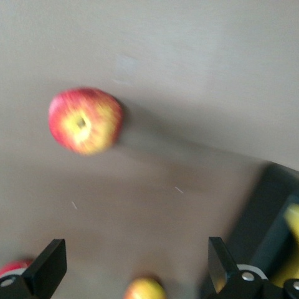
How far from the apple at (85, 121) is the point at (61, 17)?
4.8 inches
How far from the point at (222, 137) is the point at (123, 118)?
4.7 inches
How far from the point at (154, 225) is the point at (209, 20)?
10.0 inches
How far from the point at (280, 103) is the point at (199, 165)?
4.5 inches
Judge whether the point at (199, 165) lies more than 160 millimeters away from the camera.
yes
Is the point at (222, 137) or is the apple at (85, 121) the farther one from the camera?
the point at (222, 137)
